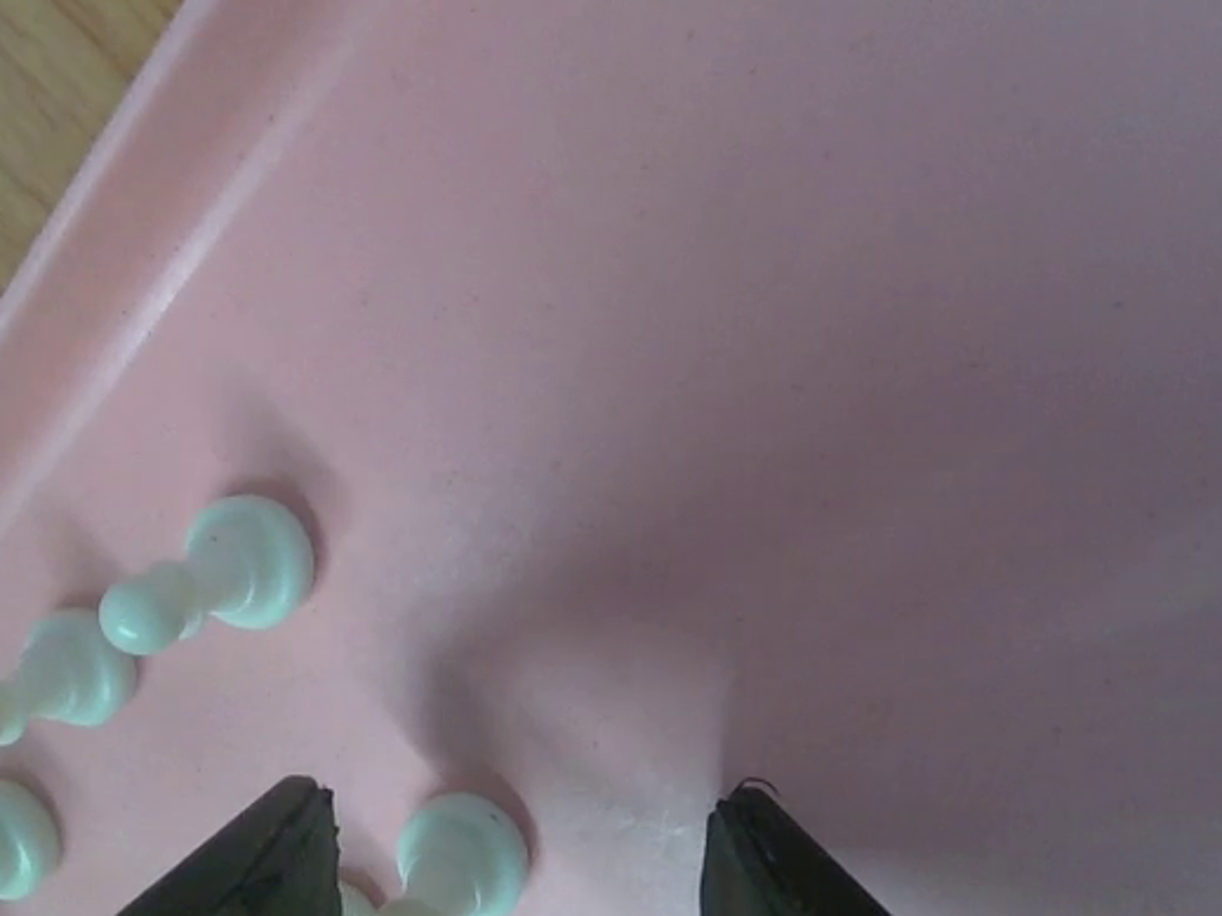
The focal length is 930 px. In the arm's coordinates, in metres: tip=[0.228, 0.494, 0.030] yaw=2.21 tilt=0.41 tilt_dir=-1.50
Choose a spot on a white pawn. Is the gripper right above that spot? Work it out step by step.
White pawn: pixel (243, 573)
Spot straight below the gripper: (558, 789)
Error right in the picture ≈ -0.033 m
Error up in the picture ≈ 0.024 m
Picture right, in the arm's axes = (cos(yaw), sin(yaw)) = (cos(2.21), sin(2.21)) = (-0.597, 0.803)
Picture up, in the arm's axes = (-sin(yaw), cos(yaw)) = (-0.803, -0.597)
Move = error right × picture right + error up × picture up = -0.033 × (-0.597, 0.803) + 0.024 × (-0.803, -0.597) = (0.000, -0.041) m
Goal = tip + move = (0.228, 0.494) + (0.000, -0.041) = (0.228, 0.453) m
Distance to move = √(0.000² + (-0.041)²) = 0.041 m
Lined up (within 0.02 m)? 0.041 ≥ 0.02, so no
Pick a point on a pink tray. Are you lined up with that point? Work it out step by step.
Pink tray: pixel (745, 342)
Spot straight below the gripper: (558, 789)
Error right in the picture ≈ 0.018 m
Error up in the picture ≈ 0.050 m
Picture right, in the arm's axes = (cos(yaw), sin(yaw)) = (cos(2.21), sin(2.21)) = (-0.597, 0.803)
Picture up, in the arm's axes = (-sin(yaw), cos(yaw)) = (-0.803, -0.597)
Move = error right × picture right + error up × picture up = 0.018 × (-0.597, 0.803) + 0.050 × (-0.803, -0.597) = (-0.051, -0.015) m
Goal = tip + move = (0.228, 0.494) + (-0.051, -0.015) = (0.177, 0.479) m
Distance to move = √((-0.051)² + (-0.015)²) = 0.053 m
Lined up (within 0.02 m)? 0.053 ≥ 0.02, so no
